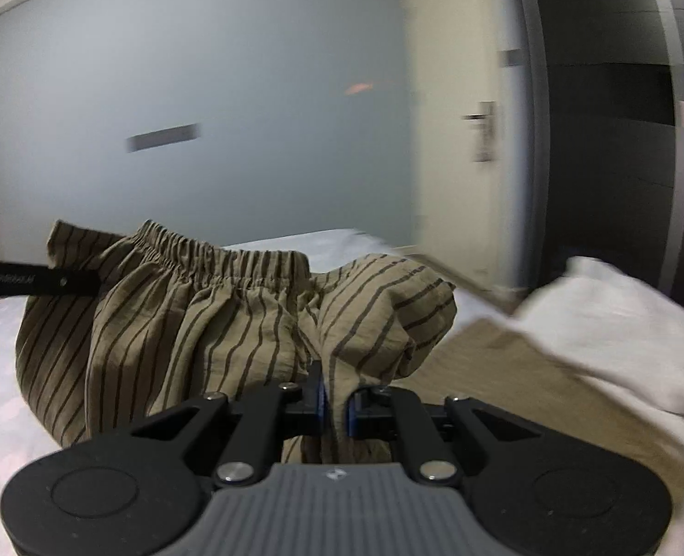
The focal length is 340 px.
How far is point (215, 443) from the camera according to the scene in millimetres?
71

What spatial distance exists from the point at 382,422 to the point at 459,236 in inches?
88.59

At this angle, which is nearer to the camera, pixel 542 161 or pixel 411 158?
pixel 542 161

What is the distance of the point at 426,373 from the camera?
318 millimetres

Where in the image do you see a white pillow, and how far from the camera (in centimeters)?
[620,329], 29.5 centimeters

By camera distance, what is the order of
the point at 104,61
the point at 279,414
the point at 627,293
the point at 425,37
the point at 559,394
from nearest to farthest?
the point at 279,414 → the point at 559,394 → the point at 627,293 → the point at 104,61 → the point at 425,37

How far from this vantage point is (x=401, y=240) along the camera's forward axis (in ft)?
8.216

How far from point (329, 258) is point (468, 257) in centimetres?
135.1

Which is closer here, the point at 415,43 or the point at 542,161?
the point at 542,161

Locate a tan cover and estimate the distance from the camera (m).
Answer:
(519,375), 0.294 m

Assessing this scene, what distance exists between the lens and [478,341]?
344 millimetres

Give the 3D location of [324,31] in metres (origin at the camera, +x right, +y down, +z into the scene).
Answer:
(-0.110, -1.636, 1.856)

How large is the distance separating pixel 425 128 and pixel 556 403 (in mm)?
2337

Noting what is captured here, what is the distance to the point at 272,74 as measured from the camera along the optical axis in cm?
183.4

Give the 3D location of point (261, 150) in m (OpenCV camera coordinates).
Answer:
(-0.483, -0.767, 1.944)

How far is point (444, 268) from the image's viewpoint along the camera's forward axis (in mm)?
2383

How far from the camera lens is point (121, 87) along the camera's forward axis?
1.510 m

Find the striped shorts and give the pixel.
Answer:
(196, 320)

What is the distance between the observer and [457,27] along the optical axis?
1.685m

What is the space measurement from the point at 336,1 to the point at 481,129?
133.2 centimetres
